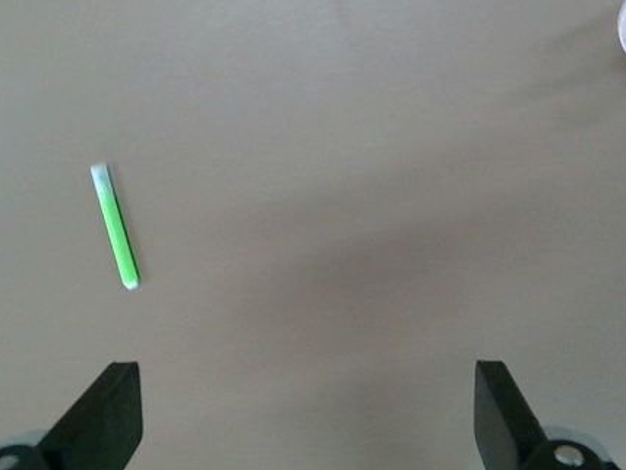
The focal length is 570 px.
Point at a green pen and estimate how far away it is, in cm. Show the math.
Position in the image: (98, 170)
Opposite edges: (97, 164), (133, 288)
Size in the image = √((133 − 97)² + (288 − 164)²) = 129 px
Actual size ≈ 13.5 cm
Distance = focal length × actual size / size in the image = 570 × 13.5 / 129 = 59.7 cm
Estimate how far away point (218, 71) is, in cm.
55.1
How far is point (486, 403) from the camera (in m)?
0.138
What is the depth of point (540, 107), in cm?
54.4
